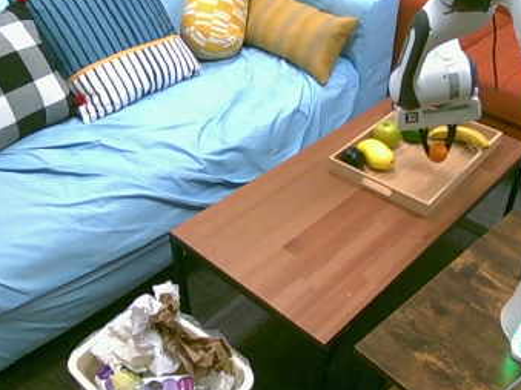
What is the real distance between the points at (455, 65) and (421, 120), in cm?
21.8
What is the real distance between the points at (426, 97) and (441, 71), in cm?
6.2
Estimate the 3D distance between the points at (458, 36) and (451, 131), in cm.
40.2
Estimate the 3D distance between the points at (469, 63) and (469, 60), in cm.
0.8
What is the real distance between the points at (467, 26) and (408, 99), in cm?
20.8
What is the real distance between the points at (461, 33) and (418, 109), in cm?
20.6
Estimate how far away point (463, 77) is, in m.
1.237
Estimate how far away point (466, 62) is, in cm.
124.4
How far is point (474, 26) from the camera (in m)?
1.080
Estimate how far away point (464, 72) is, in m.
1.237
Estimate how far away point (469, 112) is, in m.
1.421
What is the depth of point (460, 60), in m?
1.247
